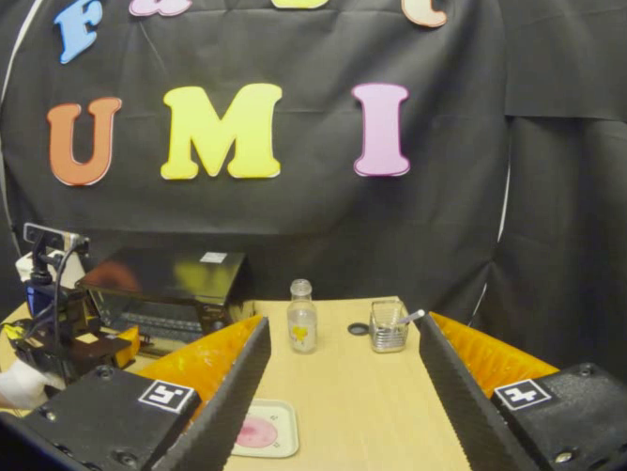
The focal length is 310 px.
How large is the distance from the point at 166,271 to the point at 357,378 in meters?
0.44

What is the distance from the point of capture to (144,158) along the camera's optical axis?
0.76 meters

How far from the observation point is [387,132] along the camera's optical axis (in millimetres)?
793

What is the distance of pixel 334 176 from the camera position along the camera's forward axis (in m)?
0.83

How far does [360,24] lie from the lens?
70.5 cm

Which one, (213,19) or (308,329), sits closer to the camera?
(308,329)

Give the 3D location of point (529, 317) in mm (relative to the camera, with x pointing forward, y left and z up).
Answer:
(722, -647, -307)

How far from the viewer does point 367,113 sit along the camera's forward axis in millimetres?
777

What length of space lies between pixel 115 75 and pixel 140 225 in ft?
1.75

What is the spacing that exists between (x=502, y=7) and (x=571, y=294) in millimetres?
1127

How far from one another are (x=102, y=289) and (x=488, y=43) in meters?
1.33

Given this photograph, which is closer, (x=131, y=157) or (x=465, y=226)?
(x=131, y=157)

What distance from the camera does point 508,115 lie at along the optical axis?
2.501ft

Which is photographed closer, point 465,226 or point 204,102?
point 204,102

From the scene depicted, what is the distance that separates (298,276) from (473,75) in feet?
3.02

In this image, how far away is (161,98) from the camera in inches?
28.90

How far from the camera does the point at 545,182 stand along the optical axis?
661 millimetres

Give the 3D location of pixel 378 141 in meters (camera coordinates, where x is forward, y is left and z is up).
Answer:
(0.800, -0.182, 0.298)

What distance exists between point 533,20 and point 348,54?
65.0cm

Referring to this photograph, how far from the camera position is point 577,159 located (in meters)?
0.53

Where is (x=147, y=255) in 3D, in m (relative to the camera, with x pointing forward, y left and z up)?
(0.634, 0.388, -0.061)
